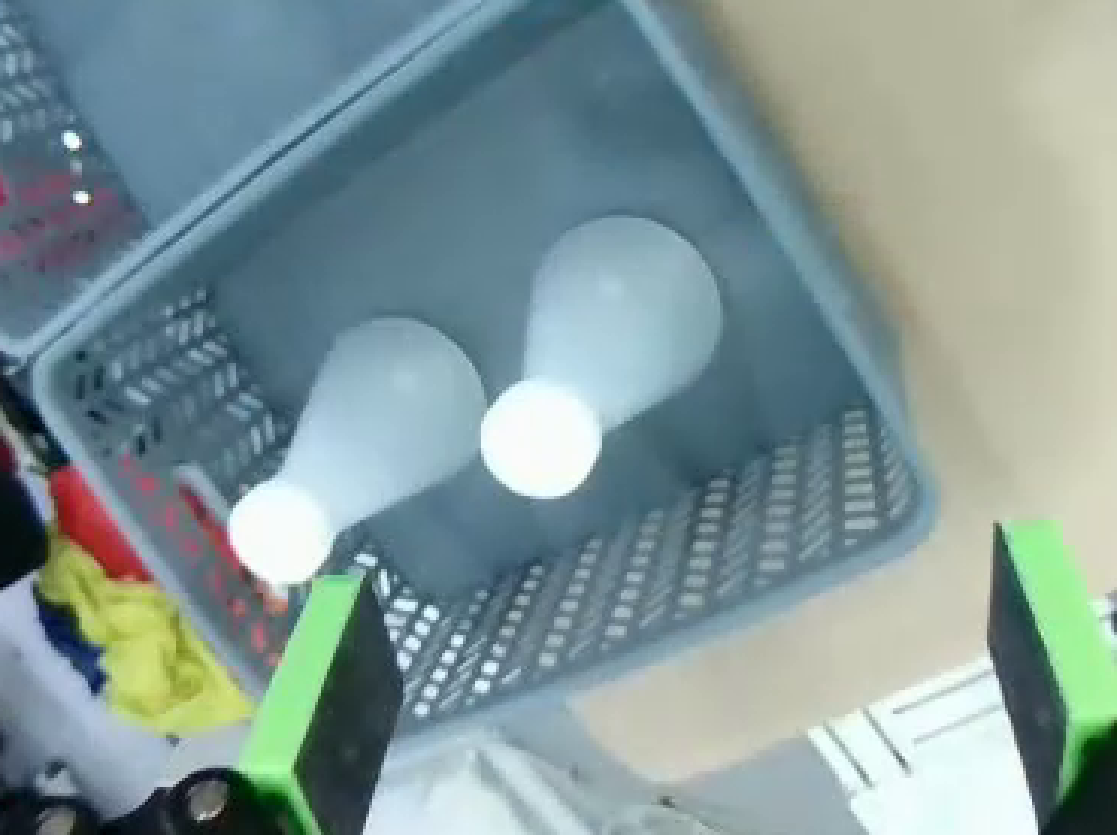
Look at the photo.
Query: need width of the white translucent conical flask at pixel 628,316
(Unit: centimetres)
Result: About 6.1 cm, judging by the image.
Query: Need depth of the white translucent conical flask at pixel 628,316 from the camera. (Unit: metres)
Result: It's about 0.416 m away.
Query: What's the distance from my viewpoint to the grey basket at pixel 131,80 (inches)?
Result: Somewhere near 20.1 in.
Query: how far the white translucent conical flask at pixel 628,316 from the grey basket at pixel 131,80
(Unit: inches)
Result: roughly 11.2 in
